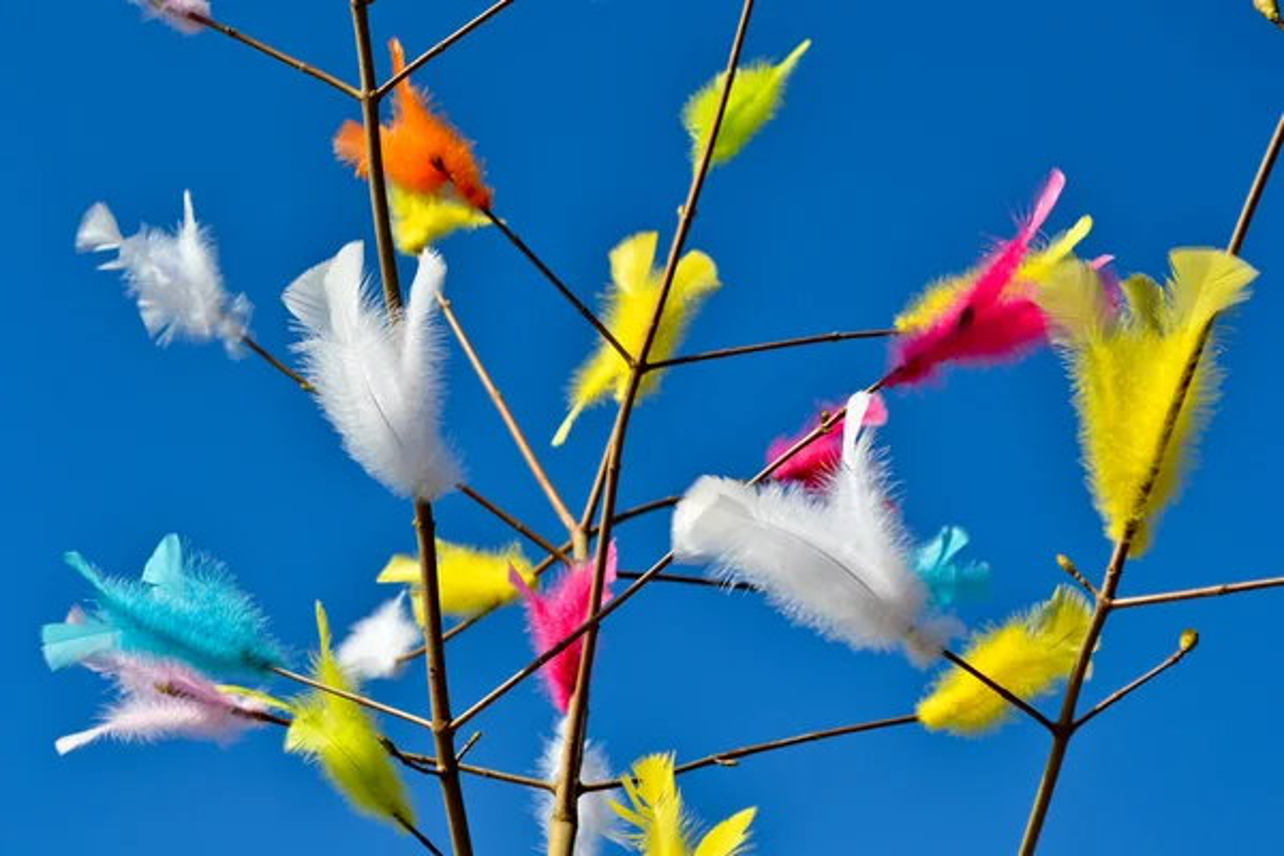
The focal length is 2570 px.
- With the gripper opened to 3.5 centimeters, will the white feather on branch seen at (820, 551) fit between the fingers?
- no
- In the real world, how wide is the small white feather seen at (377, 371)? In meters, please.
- Around 0.049 meters, I'd say.
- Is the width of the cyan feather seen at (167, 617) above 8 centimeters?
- no
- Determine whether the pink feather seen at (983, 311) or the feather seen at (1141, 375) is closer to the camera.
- That would be the feather.
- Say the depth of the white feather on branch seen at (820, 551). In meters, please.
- About 0.928 meters.
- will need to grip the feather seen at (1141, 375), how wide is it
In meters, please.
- Somewhere near 0.056 meters.
